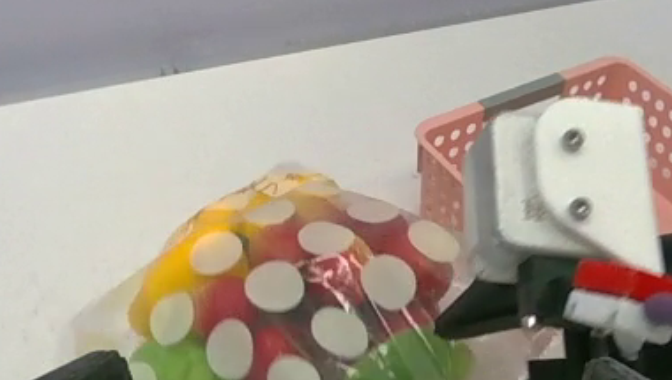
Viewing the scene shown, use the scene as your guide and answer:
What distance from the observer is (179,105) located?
0.71 meters

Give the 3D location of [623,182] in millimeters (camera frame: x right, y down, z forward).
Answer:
(75, -2, 197)

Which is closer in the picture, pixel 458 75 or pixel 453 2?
pixel 458 75

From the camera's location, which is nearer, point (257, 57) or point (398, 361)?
point (398, 361)

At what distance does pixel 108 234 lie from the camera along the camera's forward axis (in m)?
0.58

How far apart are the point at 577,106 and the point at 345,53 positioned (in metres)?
0.59

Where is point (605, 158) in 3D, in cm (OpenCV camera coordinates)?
(7.1, -0.8, 19.8)

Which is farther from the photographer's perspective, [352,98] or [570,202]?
[352,98]

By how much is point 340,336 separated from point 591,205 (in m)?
0.19

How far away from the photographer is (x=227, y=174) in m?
0.64

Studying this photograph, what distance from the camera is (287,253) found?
393mm

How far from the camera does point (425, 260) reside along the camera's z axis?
400 millimetres

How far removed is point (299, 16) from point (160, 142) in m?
0.22

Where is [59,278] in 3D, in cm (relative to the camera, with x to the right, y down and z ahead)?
(-19.6, 6.4, 55.0)

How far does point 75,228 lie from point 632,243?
18.89 inches

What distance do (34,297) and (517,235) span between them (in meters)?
0.43

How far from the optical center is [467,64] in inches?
30.10

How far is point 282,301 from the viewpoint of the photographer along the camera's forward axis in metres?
0.37

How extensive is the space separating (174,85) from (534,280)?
22.91 inches

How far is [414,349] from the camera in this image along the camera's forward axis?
0.36 m

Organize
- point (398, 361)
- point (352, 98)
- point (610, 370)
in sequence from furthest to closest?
point (352, 98) > point (398, 361) > point (610, 370)

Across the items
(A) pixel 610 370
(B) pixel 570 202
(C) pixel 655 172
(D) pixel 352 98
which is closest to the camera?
(A) pixel 610 370

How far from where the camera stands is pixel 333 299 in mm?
375
